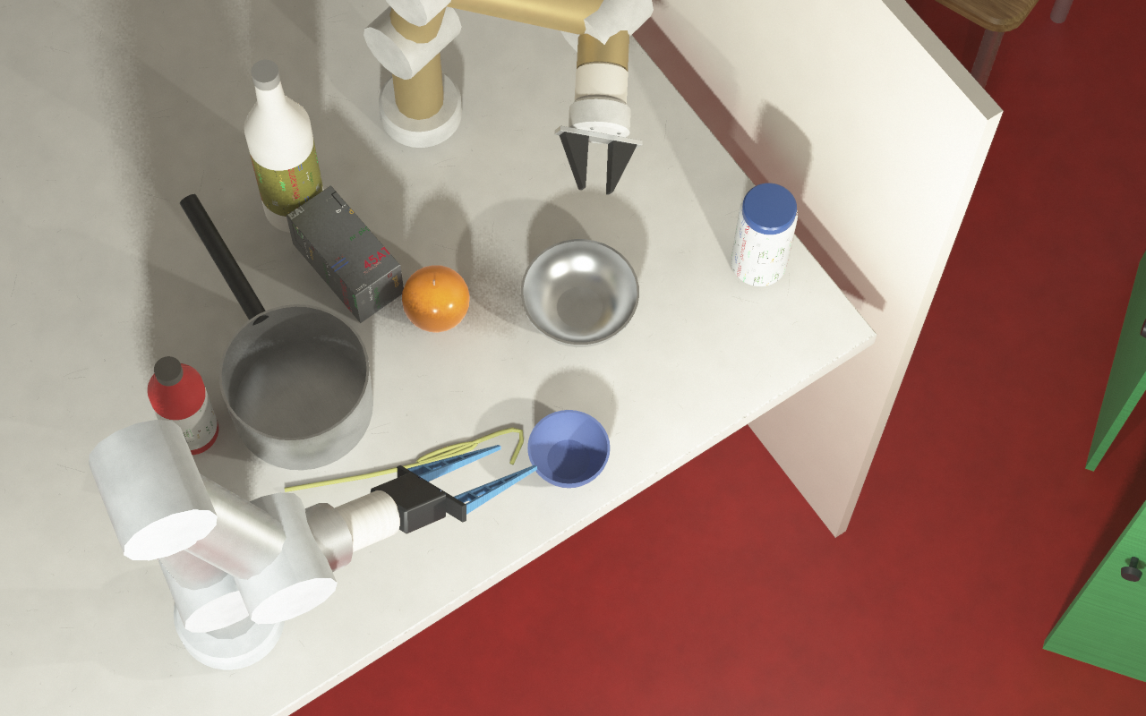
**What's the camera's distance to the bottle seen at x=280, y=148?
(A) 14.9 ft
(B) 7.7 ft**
(B)

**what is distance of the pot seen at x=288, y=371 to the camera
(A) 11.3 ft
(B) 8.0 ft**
(B)

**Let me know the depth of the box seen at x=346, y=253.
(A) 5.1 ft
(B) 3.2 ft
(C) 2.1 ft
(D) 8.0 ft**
(D)

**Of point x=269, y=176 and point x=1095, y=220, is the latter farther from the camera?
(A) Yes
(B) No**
(A)

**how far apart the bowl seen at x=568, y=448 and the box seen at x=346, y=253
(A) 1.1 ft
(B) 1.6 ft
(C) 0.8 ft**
(A)

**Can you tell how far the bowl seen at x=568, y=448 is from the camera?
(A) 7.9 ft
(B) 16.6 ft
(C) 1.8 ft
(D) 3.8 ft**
(A)

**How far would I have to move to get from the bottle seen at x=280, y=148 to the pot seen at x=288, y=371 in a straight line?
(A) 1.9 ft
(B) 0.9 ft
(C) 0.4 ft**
(B)

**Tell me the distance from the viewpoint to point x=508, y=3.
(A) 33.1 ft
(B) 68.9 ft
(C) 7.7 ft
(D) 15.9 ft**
(C)

